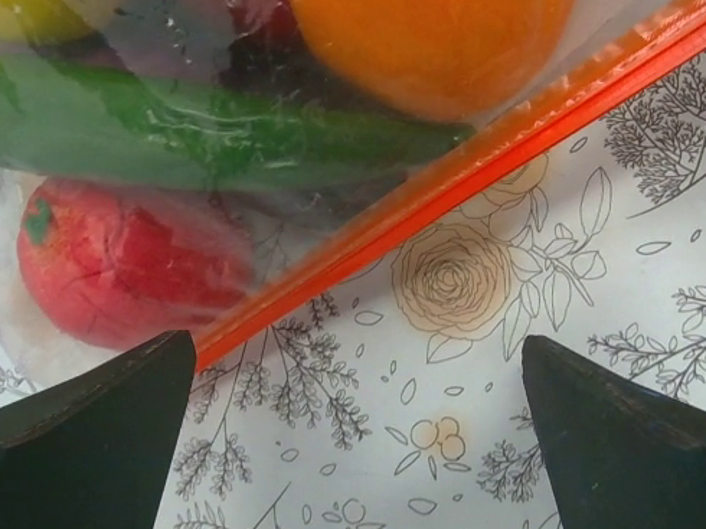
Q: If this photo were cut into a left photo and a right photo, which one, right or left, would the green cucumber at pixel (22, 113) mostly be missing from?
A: right
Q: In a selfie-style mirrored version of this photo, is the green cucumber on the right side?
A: yes
